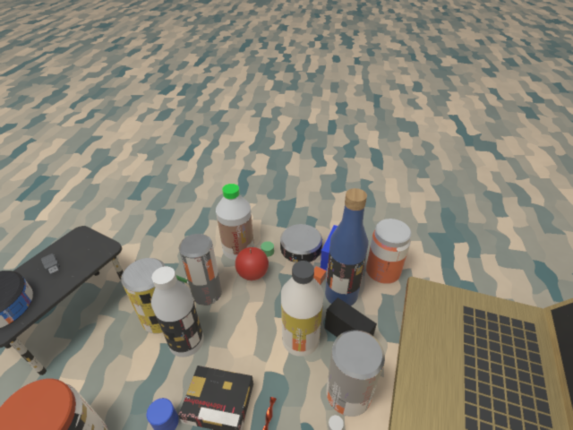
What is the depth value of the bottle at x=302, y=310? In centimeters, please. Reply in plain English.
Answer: Looks like 51.0 centimeters.
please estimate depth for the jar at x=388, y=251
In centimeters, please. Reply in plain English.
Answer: Maybe 63.6 centimeters.
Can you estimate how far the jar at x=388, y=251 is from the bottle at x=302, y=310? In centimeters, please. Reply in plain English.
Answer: Close to 20.9 centimeters.
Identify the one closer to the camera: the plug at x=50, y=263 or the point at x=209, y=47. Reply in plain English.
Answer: the plug at x=50, y=263
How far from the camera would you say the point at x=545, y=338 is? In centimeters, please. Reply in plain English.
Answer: Somewhere near 59.9 centimeters.
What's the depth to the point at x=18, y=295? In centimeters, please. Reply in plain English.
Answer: That's 50.9 centimeters.
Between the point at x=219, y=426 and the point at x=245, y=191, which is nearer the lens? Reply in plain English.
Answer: It looks like the point at x=219, y=426 is nearer.
